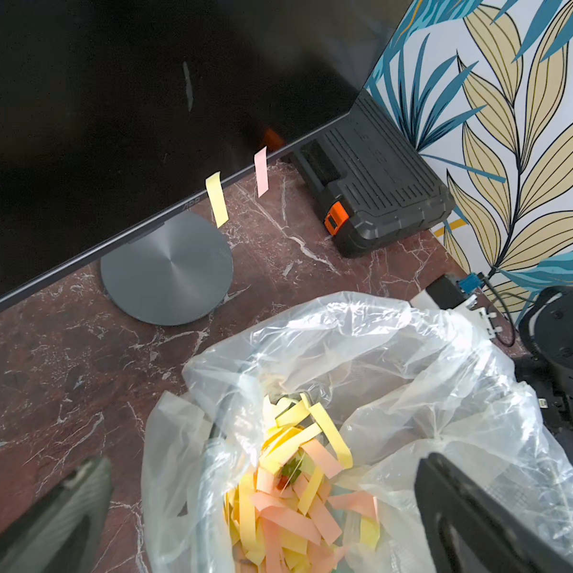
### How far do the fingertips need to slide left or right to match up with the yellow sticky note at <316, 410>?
right by 6.0 cm

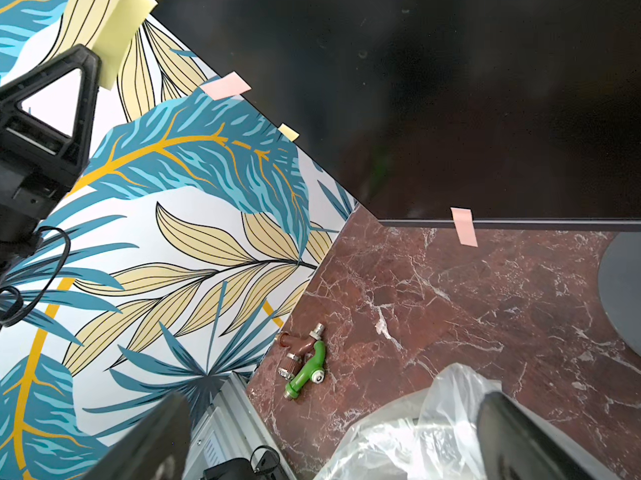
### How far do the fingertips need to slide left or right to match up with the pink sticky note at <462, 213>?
right by 13.3 cm

